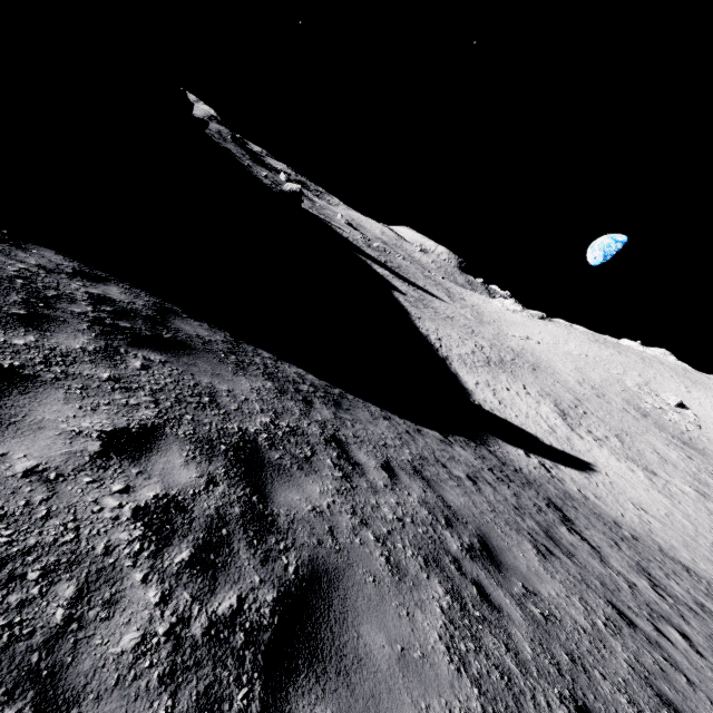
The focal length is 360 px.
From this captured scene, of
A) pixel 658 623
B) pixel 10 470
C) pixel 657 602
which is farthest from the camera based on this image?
pixel 657 602

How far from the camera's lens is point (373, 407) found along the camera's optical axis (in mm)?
10508

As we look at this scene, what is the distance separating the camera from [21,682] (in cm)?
142

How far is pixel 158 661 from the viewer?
5.69ft

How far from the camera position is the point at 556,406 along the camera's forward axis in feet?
111

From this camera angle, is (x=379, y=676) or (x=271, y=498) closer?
(x=379, y=676)

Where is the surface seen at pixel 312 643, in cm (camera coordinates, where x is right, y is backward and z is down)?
(-28, -226, 182)

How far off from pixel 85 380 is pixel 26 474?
135 cm

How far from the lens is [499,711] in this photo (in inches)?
106

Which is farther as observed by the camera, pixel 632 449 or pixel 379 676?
pixel 632 449

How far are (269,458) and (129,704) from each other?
99.5 inches

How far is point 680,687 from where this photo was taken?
4.79 meters

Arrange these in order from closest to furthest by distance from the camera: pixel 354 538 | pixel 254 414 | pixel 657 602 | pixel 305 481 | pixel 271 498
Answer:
pixel 271 498
pixel 354 538
pixel 305 481
pixel 254 414
pixel 657 602

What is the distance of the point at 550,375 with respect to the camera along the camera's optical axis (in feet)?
145

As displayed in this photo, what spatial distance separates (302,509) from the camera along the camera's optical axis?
3521 mm

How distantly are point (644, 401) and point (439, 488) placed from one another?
2212 inches

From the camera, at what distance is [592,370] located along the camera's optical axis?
179 feet

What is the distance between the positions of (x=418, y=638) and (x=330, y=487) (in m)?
1.79

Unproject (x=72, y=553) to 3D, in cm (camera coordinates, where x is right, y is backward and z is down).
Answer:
(-154, -194, 107)

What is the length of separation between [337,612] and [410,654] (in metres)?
0.65

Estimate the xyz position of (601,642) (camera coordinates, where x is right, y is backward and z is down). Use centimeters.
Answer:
(329, -479, 384)

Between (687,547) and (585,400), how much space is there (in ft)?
83.0
